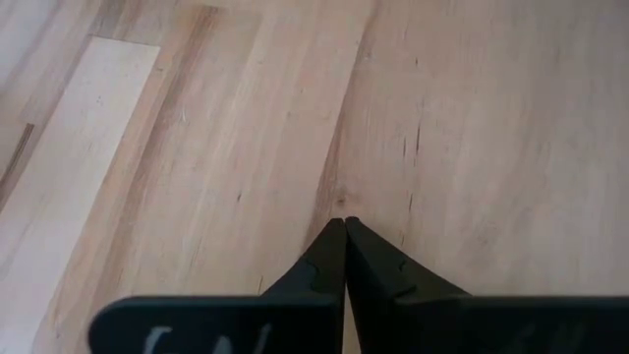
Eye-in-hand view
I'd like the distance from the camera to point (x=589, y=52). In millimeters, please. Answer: Point (x=589, y=52) appears at a camera distance of 119 mm.
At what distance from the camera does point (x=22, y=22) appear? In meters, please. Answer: The distance between the lens and point (x=22, y=22) is 0.17 m.
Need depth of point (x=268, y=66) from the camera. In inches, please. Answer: Point (x=268, y=66) has a depth from the camera of 6 in.
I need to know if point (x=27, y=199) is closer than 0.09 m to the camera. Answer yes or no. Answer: no
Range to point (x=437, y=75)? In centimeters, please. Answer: In camera coordinates, point (x=437, y=75) has a depth of 13 cm.
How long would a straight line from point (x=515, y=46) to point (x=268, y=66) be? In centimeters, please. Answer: The estimated distance from point (x=268, y=66) to point (x=515, y=46) is 10 cm.
